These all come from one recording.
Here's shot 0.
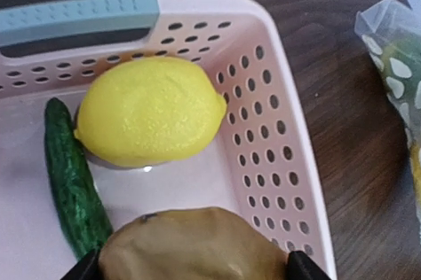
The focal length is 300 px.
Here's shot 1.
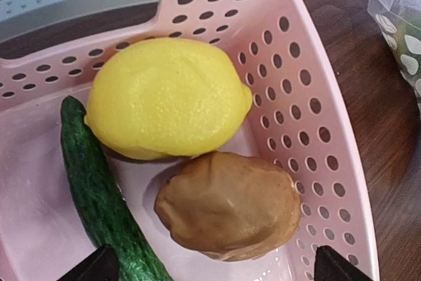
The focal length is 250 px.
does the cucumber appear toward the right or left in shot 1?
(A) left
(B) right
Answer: A
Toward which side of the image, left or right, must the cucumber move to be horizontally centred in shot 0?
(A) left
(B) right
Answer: B
